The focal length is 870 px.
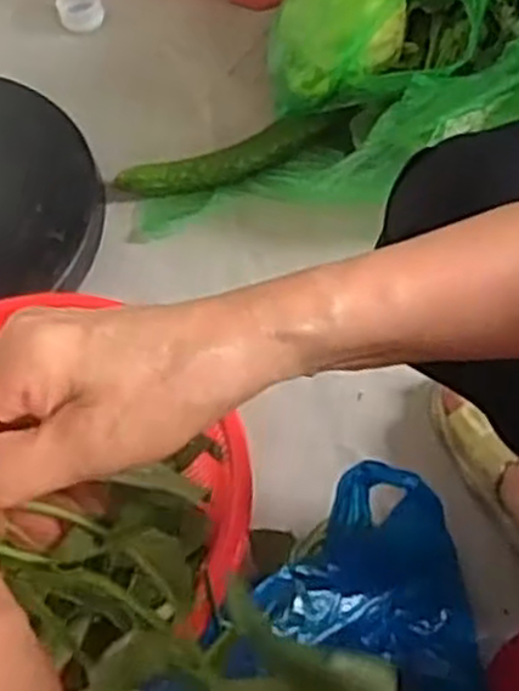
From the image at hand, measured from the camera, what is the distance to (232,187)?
38.29 inches

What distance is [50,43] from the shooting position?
1085 mm

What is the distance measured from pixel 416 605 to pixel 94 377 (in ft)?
1.80

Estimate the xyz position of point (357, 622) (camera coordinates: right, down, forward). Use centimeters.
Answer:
(8.3, 22.5, 75.6)

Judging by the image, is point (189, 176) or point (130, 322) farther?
point (189, 176)

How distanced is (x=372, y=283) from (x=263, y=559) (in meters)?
0.45

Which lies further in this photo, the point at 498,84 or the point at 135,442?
the point at 498,84

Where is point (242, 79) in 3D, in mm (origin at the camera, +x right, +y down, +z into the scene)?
(-23, -336, 1075)

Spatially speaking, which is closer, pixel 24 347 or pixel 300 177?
pixel 24 347

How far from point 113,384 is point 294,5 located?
76.2 centimetres

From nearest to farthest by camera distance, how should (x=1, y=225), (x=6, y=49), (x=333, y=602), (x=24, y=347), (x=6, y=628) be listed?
(x=6, y=628) < (x=24, y=347) < (x=333, y=602) < (x=1, y=225) < (x=6, y=49)

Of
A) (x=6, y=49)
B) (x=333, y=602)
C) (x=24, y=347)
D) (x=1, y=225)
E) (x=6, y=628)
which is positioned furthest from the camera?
(x=6, y=49)

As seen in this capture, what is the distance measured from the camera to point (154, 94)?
1.05 meters

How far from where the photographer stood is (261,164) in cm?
97.1

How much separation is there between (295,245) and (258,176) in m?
0.10

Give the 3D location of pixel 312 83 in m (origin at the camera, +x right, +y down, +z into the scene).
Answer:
(0.060, -0.298, 0.962)

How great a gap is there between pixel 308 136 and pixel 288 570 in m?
0.49

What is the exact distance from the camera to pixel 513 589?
2.579 ft

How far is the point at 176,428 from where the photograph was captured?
0.31 meters

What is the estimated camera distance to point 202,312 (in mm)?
326

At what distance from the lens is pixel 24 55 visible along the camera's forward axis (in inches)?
41.90

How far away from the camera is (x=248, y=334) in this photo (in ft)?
1.07

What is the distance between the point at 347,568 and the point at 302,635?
2.59 inches
